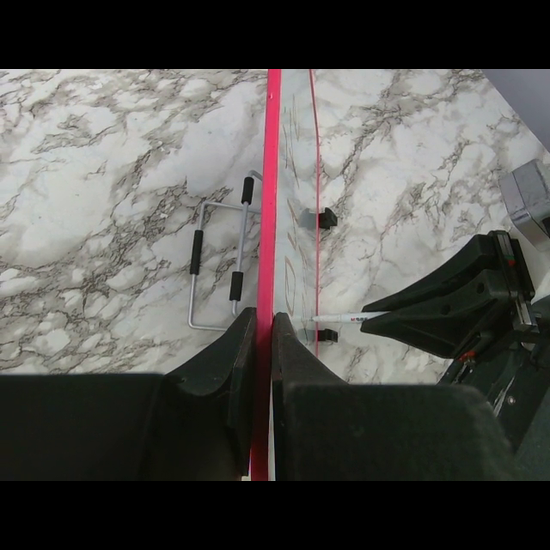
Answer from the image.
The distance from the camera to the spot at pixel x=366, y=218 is 47.8cm.
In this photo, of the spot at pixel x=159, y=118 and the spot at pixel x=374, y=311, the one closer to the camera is the spot at pixel x=374, y=311.
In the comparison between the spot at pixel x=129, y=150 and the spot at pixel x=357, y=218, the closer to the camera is the spot at pixel x=129, y=150.
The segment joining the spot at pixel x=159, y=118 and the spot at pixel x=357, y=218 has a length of 29.1cm.
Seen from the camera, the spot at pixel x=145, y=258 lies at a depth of 37.6cm.
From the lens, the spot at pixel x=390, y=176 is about 50.7cm away.
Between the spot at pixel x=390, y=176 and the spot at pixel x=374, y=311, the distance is 28.5cm.
